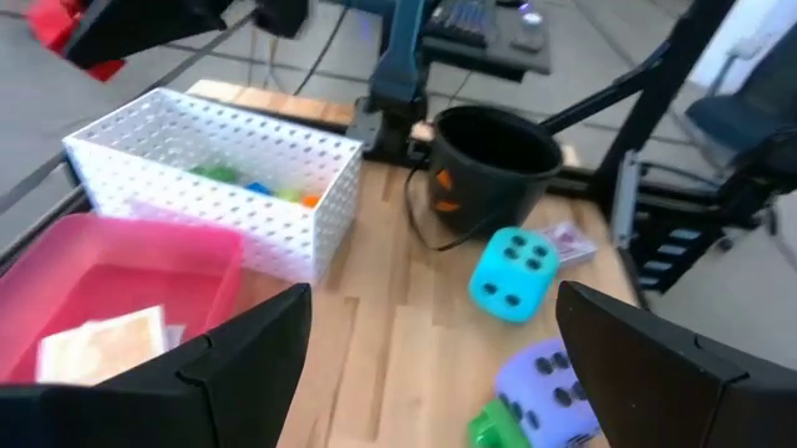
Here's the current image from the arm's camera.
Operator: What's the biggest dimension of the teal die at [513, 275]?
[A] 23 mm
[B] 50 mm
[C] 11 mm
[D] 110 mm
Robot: [D]
